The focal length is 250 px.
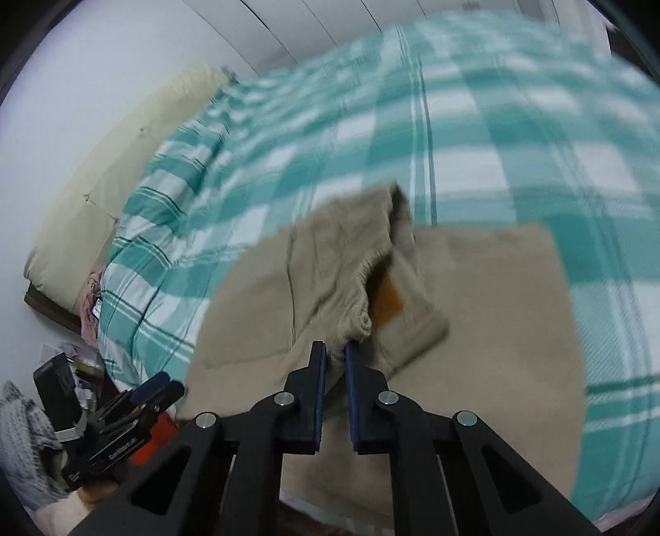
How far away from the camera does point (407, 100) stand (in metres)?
0.33

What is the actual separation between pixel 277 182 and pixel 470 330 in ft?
1.30

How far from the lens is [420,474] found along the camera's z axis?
0.149 feet

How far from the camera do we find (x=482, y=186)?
20.2 cm

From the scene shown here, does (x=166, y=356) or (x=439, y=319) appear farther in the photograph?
(x=166, y=356)

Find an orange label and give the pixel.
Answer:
[387,297]

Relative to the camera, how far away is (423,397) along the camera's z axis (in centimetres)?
12.2

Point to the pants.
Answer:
(330, 268)

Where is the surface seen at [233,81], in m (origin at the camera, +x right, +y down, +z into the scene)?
(-0.605, -1.220, 1.082)

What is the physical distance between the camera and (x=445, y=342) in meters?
0.13

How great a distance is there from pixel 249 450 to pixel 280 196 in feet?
1.27

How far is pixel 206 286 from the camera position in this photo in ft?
1.25

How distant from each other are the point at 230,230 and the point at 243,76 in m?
2.09

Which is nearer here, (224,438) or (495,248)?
(224,438)

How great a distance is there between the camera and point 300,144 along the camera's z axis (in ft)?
1.46

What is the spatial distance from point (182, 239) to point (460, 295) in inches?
26.53

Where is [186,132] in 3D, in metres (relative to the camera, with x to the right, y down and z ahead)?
(-0.550, -0.564, 0.703)

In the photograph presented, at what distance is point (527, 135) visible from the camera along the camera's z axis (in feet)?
0.63

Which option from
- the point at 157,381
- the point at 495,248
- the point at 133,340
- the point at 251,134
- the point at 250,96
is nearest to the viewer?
the point at 495,248
